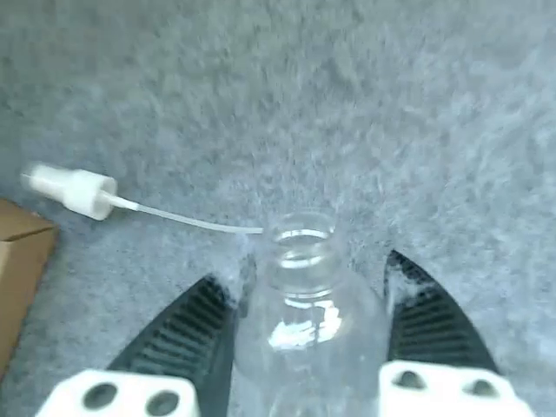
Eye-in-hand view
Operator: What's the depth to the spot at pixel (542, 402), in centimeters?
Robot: 21.6 cm.
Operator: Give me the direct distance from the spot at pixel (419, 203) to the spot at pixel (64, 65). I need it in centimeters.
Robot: 19.8 cm.
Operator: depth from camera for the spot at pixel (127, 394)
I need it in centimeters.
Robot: 7.3 cm.
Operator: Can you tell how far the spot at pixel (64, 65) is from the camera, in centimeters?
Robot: 20.5 cm.
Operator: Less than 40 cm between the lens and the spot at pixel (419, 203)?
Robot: Yes.
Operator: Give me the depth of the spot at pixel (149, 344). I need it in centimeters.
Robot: 8.8 cm.
